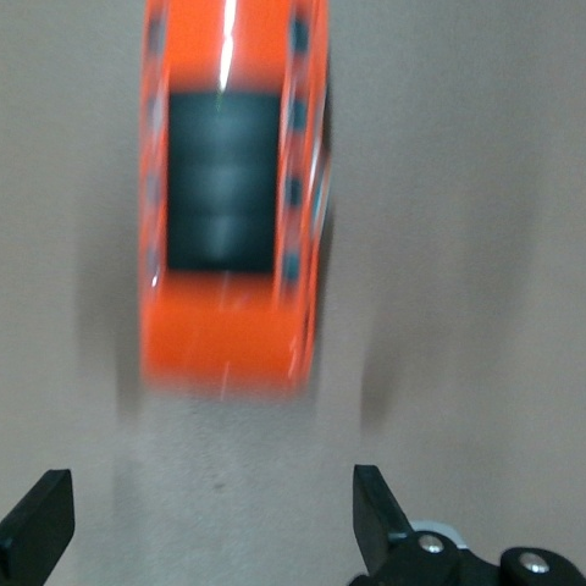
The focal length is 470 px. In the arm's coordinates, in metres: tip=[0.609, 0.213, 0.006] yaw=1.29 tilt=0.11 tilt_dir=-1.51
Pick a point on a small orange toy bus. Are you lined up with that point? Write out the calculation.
Small orange toy bus: at (235, 170)
Where the gripper would land: (219, 466)
Offset right in the picture ≈ 0.012 m
Offset up in the picture ≈ 0.100 m
Picture right, in the arm's axes = (cos(yaw), sin(yaw)) = (cos(1.29), sin(1.29)) = (0.277, 0.961)
Picture up, in the arm's axes = (-sin(yaw), cos(yaw)) = (-0.961, 0.277)
Move = offset right × picture right + offset up × picture up = 0.012 × (0.277, 0.961) + 0.100 × (-0.961, 0.277) = (-0.093, 0.039) m
New position = tip + move = (0.609, 0.213) + (-0.093, 0.039) = (0.516, 0.252) m
Length of the move = √((-0.093)² + 0.039²) = 0.101 m
Lined up (within 0.02 m)? 0.101 ≥ 0.02, so no
